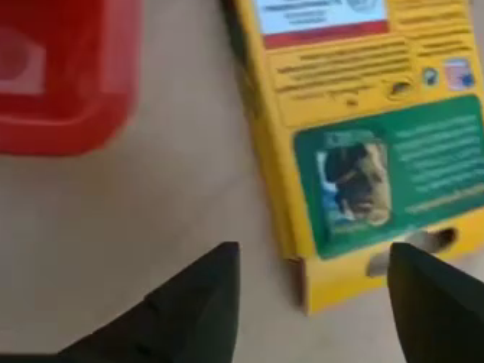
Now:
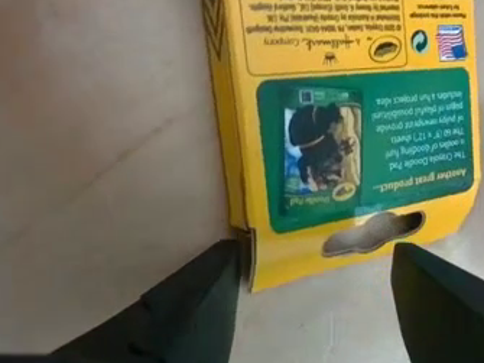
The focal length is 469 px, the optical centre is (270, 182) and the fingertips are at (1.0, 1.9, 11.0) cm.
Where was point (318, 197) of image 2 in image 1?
[356, 225]
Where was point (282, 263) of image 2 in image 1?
[332, 287]
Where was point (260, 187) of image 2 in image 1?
[304, 222]
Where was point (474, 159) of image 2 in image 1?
out of view
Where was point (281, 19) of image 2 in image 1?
[305, 77]
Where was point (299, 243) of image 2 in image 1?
[344, 267]
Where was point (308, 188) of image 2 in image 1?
[346, 217]
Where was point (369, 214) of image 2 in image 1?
[404, 235]
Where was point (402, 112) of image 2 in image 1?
[422, 140]
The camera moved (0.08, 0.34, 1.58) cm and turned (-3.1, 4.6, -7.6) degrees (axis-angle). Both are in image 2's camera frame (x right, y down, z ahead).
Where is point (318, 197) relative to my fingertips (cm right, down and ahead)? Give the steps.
Same point in image 1: (356, 225)
Lens distortion: small
Without the rotation = (356, 225) rotated by (3.1, -4.6, 7.6) degrees = (313, 208)
Disparity in y = 208 - 197 = 11 px
Pixels from centre = 208 - 182 = 26 px
Depth = (focal length · move down - pixels from centre · move ahead) / disparity = (469 · 0.34 - 26 · 1.58) / 11 = (159.46 - 41.08) / 11 = 118.38 / 11 = 10.8 cm
Right of the camera = (x - centre x) · depth / focal length = (318 - 270) · 10.8 / 469 = 1.1 cm
Down from the camera = (y - centre y) · depth / focal length = (197 - 182) · 10.8 / 469 = 0.3 cm
Offset = (right, down, depth) - fingertips = (1.1, 0.3, 10.8) - (1.0, 1.9, 11.0) = (0.1, -1.6, -0.2) cm
Between the fingers? maybe
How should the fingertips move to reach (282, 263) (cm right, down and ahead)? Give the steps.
Same point in image 1: (332, 287)
Lens distortion: small
Without the rotation = (332, 287) rotated by (3.1, -4.6, 7.6) degrees = (281, 265)
Disparity in y = 265 - 263 = 2 px, too small to triangulate
Depth by eye ≈ 10.8 cm
Right of the camera = (x - centre x) · depth / focal length = (282 - 270) · 10.8 / 469 = 0.3 cm
Down from the camera = (y - centre y) · depth / focal length = (263 - 182) · 10.8 / 469 = 1.9 cm
Offset = (right, down, depth) - fingertips = (0.3, 1.9, 10.8) - (1.0, 1.9, 11.0) = (-0.7, 0.0, -0.2) cm
Between the fingers? yes
